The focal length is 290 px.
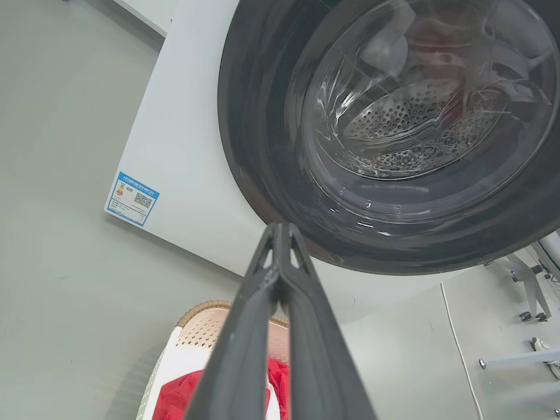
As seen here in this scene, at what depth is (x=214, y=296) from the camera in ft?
2.001

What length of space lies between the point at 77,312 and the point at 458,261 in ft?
2.059

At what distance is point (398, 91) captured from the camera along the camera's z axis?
37.5 cm

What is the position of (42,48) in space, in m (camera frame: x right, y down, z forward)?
(-0.592, -0.405, 0.697)

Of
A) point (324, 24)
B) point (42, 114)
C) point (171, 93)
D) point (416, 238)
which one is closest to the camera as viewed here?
point (324, 24)

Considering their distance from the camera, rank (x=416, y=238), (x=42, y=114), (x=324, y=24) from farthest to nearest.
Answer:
(x=42, y=114) → (x=416, y=238) → (x=324, y=24)

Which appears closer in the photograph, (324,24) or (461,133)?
(324,24)

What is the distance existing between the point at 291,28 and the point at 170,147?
0.764 ft

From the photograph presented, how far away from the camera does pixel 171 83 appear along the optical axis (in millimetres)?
361

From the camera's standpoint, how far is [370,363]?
0.812 meters

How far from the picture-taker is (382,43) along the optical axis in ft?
1.061

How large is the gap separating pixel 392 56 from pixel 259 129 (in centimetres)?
17.8

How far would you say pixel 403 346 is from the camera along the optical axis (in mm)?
957

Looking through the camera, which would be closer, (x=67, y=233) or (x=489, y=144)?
(x=489, y=144)

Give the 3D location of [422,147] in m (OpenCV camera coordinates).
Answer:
(0.207, -0.091, 0.419)

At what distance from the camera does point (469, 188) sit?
1.396 ft

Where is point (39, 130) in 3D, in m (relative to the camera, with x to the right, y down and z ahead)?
(-0.492, -0.163, 0.573)

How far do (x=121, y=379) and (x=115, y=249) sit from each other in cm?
23.0

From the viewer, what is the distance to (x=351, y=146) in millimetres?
423

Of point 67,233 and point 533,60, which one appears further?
point 67,233

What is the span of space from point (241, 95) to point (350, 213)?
0.244 metres

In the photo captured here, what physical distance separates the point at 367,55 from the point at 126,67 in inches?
30.93

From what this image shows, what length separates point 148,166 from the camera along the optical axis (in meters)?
0.450
